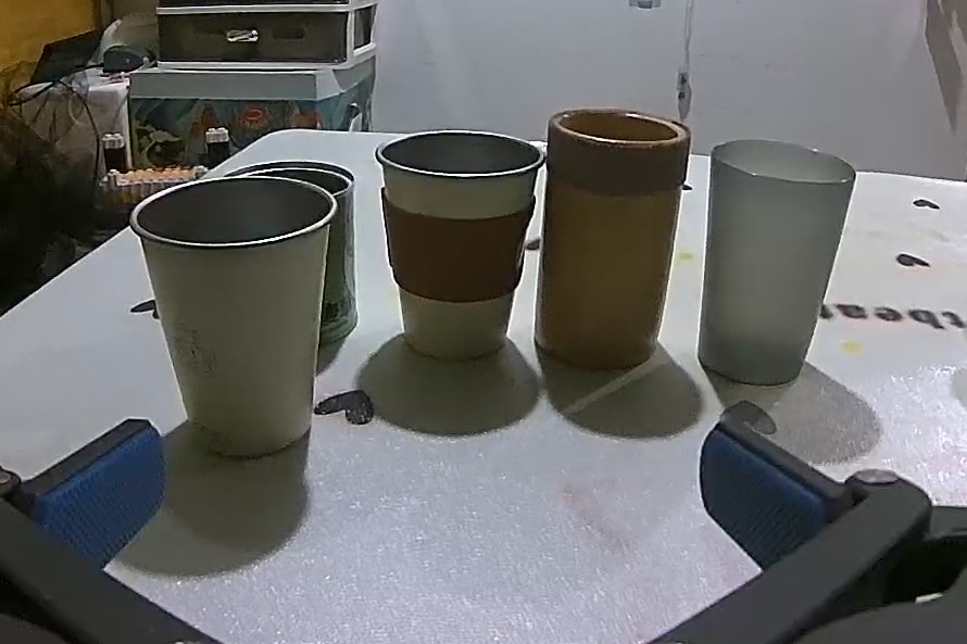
If the picture were gradually cropped from its left side, which of the metal cup at x=235, y=311 or the frosted grey tumbler would survive longer?
(a) the frosted grey tumbler
(b) the metal cup
Answer:
a
If this picture were rotated 180 degrees, would the brown-sleeved cup at x=460, y=245 end up to the left or right of the metal cup at x=235, y=311?
(a) left
(b) right
Answer:
a
Along the image's horizontal, which way should someone push the frosted grey tumbler to move it toward the brown cylinder at x=612, y=240, right or left?
(a) left
(b) right
Answer:
a
If a line-scan sensor read this frame column by column starting from the left edge, which would it capture first, the brown cylinder at x=612, y=240 or the brown-sleeved cup at x=460, y=245?
(a) the brown cylinder
(b) the brown-sleeved cup
Answer:
b
